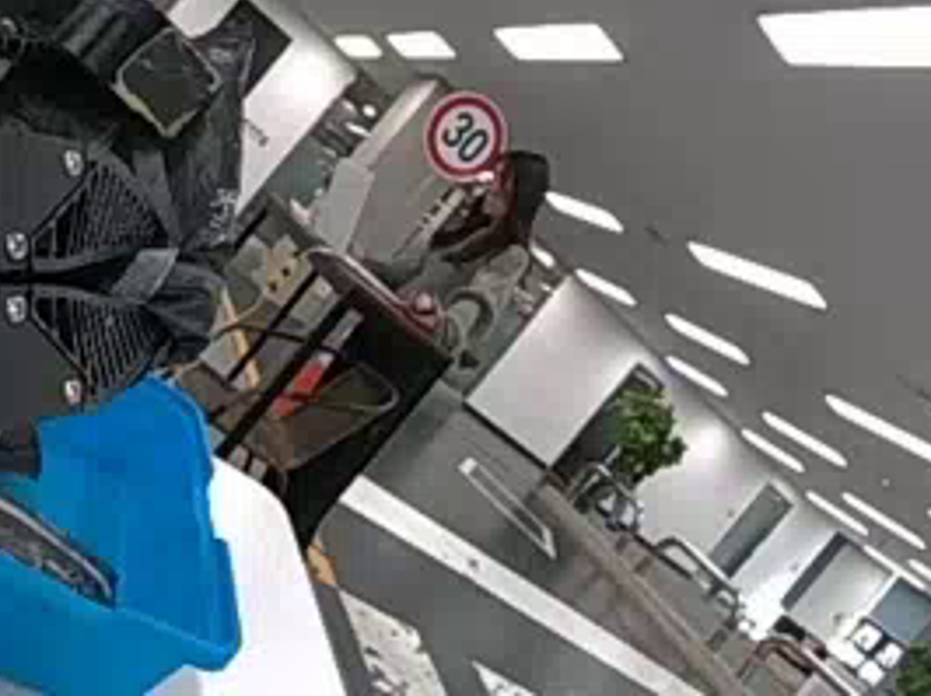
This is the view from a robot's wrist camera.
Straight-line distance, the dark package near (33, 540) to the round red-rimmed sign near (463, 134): 11.7 feet.
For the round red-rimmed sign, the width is 1.4 feet.
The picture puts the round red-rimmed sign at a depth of 12.6 feet.
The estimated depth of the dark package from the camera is 1.4 feet.
